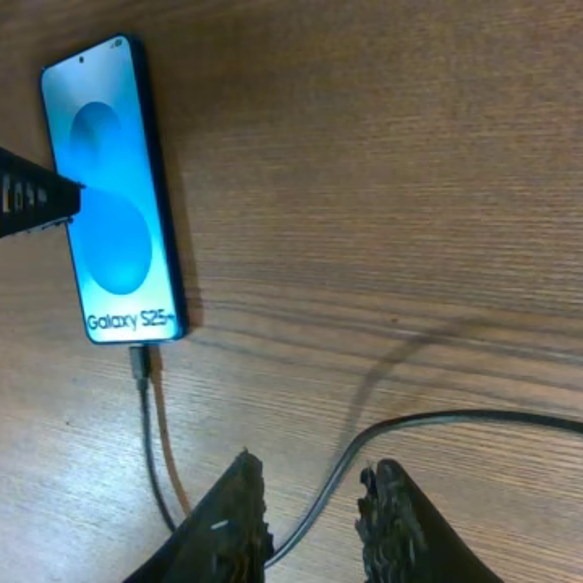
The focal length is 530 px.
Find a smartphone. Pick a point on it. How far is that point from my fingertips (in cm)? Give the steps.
Where the fingertips would meet: at (319, 482), depth ~ 9.5 cm
Smartphone: at (96, 94), depth ~ 27.6 cm
Ahead = object depth - fingertip depth = 27.6 - 9.5 = 18.1 cm
Right of the fingertips ~ -11.8 cm
Down from the fingertips ~ -13.8 cm
Total distance = sqrt(ahead**2 + right**2 + down**2) = sqrt(18.1**2 + (-11.8)**2 + (-13.8)**2) = 25.6 cm
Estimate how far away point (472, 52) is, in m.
0.200
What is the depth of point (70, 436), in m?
0.343
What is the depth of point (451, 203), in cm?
21.1
